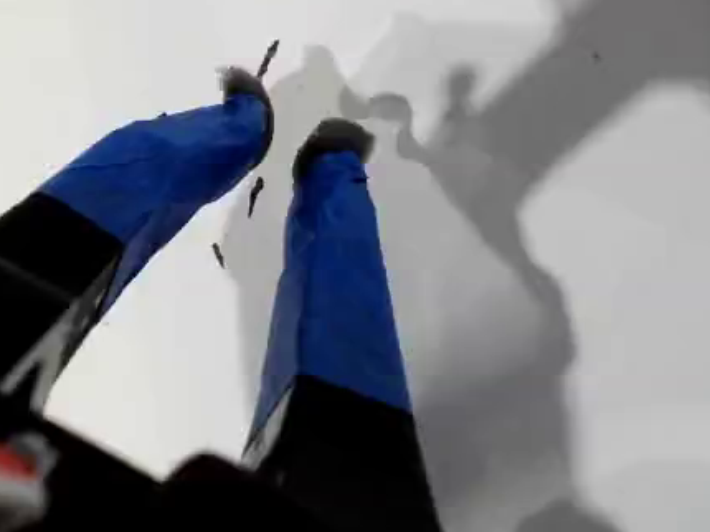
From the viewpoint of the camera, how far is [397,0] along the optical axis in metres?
0.173

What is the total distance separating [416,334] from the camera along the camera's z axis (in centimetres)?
19.0

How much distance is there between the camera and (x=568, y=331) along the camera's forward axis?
6.94 inches

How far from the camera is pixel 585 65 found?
16.2cm

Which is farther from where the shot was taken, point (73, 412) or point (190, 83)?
point (73, 412)

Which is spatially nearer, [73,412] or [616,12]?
[616,12]

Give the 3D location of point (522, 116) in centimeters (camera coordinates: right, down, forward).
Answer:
(3.5, -3.1, 16.9)

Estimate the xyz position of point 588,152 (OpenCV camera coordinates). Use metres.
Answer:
(0.047, -0.023, 0.166)

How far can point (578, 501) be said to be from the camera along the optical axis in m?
0.185

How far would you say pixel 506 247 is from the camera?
0.177m

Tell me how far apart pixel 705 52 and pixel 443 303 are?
0.073m

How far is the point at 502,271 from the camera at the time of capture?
0.179 metres

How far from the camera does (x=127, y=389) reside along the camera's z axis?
23.0 centimetres

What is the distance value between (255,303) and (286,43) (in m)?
0.065

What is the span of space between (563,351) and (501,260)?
0.076ft

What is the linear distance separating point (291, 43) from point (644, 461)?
0.390 feet

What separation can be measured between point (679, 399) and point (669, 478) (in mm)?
17

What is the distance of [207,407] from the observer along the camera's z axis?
220mm

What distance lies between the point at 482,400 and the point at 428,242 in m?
0.038

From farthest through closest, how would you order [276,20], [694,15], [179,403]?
[179,403] → [276,20] → [694,15]

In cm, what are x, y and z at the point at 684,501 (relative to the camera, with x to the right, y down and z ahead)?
(6.7, 4.8, 17.6)

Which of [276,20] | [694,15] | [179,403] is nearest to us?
[694,15]
